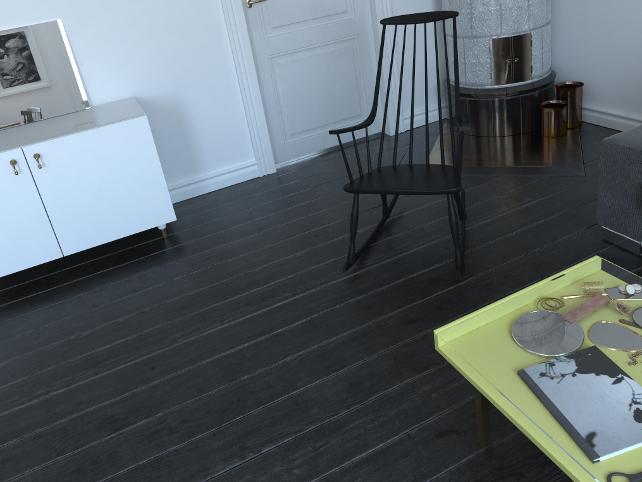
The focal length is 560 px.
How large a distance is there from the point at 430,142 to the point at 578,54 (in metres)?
1.12

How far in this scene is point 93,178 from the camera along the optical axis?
9.28ft

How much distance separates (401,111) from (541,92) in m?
0.97

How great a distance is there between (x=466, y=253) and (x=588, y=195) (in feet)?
2.68

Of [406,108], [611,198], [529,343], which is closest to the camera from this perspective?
[611,198]

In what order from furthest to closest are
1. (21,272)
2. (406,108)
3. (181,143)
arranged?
(406,108) → (181,143) → (21,272)

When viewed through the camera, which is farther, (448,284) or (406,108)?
(406,108)

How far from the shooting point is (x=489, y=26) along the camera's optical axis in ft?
11.2

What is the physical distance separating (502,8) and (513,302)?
27.8 feet

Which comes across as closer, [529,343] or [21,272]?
[21,272]

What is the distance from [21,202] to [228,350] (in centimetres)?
136

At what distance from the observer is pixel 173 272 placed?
284cm

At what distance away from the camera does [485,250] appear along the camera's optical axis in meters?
2.57

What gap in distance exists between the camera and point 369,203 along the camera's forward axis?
3.18 meters

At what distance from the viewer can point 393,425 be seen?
1.81m

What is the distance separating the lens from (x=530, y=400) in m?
10.2

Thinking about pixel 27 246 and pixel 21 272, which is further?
pixel 21 272

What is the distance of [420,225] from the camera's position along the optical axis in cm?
286

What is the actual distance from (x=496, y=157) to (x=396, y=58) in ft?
3.40

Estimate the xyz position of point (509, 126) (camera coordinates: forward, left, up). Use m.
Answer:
(3.70, -1.27, 0.77)

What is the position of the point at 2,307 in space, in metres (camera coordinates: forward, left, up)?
(2.82, 1.58, -0.33)

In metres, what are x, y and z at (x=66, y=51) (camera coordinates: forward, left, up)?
(3.00, 1.42, 1.05)

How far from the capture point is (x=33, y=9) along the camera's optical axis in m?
2.87
